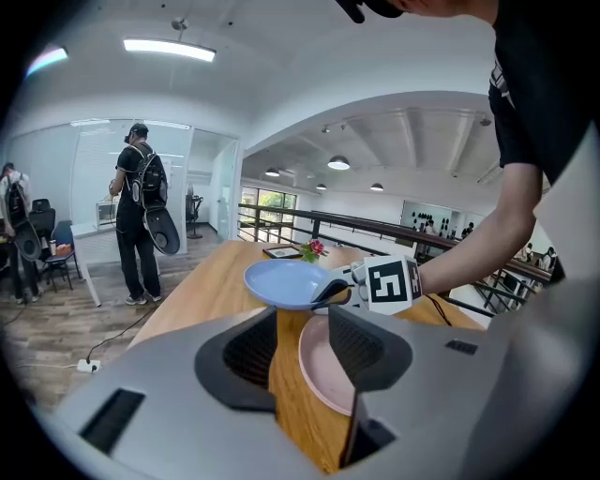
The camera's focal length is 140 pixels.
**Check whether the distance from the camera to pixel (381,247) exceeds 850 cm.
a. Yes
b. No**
b

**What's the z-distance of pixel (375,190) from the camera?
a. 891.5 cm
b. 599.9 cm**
b

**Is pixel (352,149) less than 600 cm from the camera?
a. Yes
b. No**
a

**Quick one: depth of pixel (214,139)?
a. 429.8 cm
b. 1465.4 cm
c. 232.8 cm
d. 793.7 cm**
c

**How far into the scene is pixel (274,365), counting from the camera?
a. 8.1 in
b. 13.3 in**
a

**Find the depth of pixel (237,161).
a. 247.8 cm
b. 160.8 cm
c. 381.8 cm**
a

